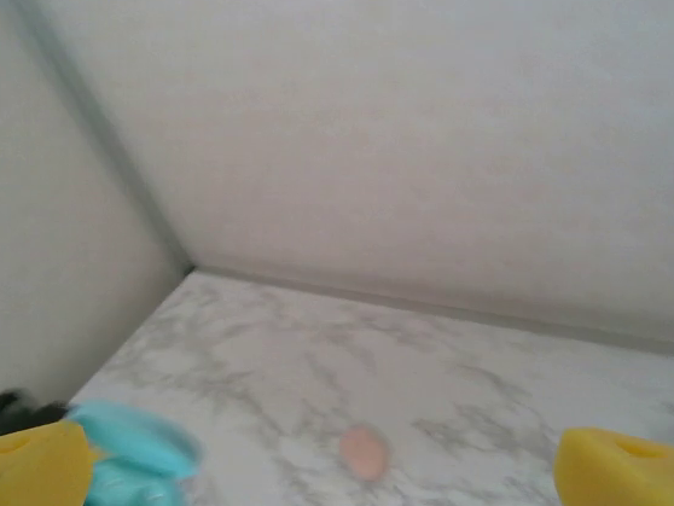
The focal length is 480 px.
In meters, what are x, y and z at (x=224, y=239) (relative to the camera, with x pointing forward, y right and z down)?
(0.877, -0.209, -0.024)

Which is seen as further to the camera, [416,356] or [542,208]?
[416,356]

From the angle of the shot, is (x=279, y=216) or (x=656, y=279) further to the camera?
(x=279, y=216)

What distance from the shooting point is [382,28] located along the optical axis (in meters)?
0.465

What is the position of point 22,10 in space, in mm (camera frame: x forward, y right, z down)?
(696, -468, -361)

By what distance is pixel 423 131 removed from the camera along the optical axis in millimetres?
520

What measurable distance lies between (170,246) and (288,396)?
479 millimetres

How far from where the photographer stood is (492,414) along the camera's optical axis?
1.760 feet

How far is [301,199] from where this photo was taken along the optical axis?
695 mm

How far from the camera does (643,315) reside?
0.552 metres

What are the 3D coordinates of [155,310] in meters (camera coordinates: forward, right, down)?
(0.892, -0.347, 0.111)

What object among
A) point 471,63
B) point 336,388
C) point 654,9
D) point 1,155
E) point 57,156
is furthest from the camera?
point 57,156

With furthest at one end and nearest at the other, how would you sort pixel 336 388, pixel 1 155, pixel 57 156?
pixel 57 156, pixel 1 155, pixel 336 388

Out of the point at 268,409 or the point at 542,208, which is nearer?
the point at 542,208

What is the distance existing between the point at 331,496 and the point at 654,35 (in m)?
0.519

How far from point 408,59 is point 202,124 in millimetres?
341

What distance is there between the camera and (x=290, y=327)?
2.439 ft

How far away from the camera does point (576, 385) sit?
53.5 cm

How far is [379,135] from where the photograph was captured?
21.74 inches

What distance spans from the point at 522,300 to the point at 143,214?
2.296 ft

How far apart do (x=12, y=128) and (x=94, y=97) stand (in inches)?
5.25

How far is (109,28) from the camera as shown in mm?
648

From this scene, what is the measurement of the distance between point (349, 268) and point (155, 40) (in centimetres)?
42.0
